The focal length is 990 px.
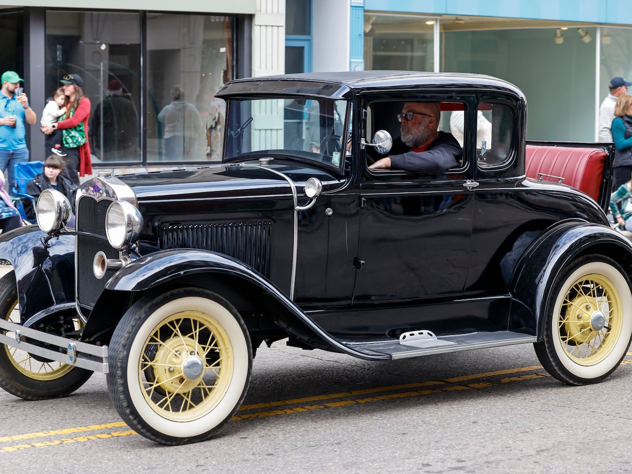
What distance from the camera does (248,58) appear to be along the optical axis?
16.3 m

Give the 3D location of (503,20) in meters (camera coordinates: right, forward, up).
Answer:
(3.59, 19.00, 4.13)

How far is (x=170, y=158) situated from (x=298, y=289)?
10.7 meters

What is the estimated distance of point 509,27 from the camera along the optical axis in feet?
63.4

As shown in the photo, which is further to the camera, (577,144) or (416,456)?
(577,144)

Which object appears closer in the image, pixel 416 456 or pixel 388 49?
pixel 416 456

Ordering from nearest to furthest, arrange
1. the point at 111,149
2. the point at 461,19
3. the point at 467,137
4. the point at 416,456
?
1. the point at 416,456
2. the point at 467,137
3. the point at 111,149
4. the point at 461,19

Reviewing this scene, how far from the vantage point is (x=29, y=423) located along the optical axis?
5.41 meters

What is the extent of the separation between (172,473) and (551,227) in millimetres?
3019

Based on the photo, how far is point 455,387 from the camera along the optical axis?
6.29 meters

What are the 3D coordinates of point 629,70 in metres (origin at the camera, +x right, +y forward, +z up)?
(6.45, 20.55, 3.44)

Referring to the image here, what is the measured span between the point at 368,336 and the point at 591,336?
1.55 m

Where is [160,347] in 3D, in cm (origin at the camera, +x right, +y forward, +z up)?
(-79, 500, -56)

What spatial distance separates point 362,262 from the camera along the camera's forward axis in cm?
579

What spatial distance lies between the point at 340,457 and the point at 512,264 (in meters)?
2.05

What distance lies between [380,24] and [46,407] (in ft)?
42.9

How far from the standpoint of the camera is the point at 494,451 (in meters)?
4.93

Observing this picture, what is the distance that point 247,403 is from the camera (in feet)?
19.2

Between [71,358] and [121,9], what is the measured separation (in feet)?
36.0

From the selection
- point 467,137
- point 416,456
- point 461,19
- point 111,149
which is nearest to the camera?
point 416,456

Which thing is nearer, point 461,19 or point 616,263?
point 616,263

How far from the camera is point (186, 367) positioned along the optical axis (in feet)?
16.3

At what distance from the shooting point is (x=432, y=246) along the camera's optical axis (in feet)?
19.7
